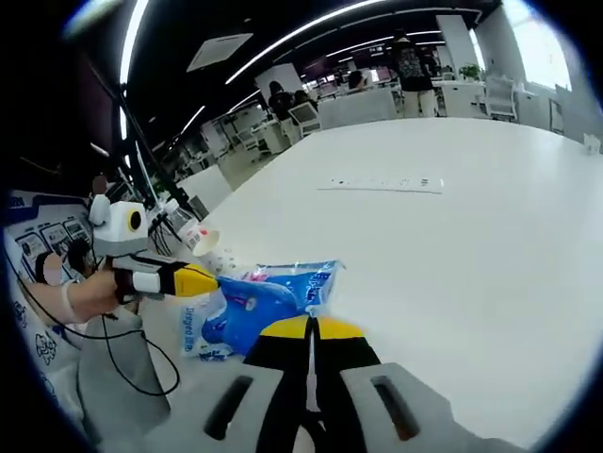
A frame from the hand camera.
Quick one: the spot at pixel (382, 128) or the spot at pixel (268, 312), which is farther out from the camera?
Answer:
the spot at pixel (382, 128)
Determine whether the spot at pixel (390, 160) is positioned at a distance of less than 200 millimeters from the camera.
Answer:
no
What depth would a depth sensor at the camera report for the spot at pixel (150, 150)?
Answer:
510 millimeters
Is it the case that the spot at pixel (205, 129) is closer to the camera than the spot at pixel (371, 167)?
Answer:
no
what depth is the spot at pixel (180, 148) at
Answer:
4118 millimeters
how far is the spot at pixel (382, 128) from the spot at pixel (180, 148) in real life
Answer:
5365 millimeters
